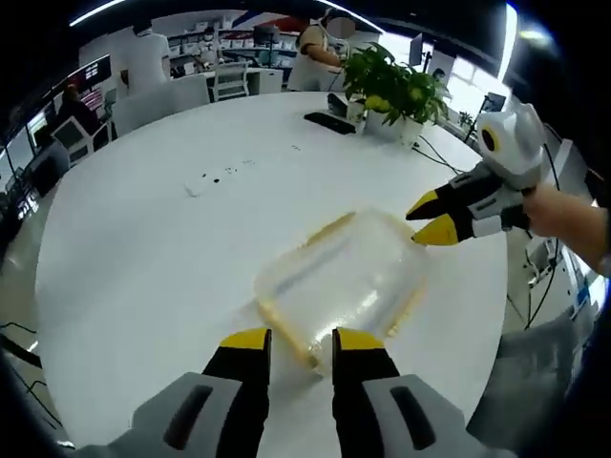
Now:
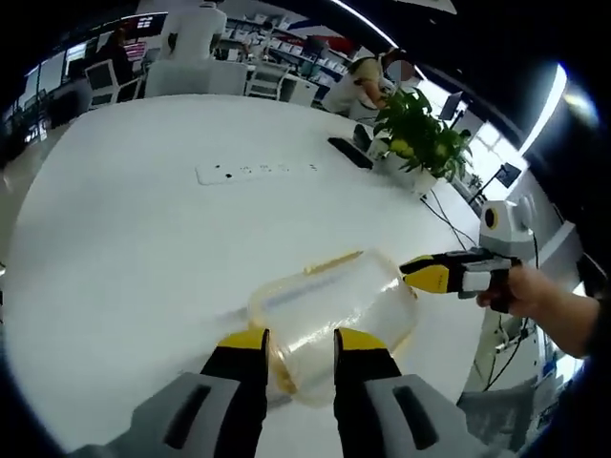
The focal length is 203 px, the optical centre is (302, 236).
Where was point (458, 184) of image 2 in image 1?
[449, 125]
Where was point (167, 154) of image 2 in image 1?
[153, 180]
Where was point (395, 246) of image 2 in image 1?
[397, 200]
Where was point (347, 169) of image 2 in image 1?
[331, 139]
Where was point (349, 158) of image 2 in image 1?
[330, 128]
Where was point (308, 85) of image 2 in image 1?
[272, 72]
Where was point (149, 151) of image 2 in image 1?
[136, 184]
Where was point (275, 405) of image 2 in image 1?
[310, 386]
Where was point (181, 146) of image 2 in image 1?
[165, 169]
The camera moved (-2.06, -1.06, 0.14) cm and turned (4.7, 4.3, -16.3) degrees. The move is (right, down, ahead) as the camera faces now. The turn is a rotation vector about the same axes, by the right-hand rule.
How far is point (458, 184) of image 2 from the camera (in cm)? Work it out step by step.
Same point in image 1: (449, 125)
Lens distortion: too large to triangulate
Estimated depth ≈ 266.7 cm
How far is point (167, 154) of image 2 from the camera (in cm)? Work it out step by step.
Same point in image 1: (153, 180)
Lens distortion: too large to triangulate
Estimated depth ≈ 30.1 cm
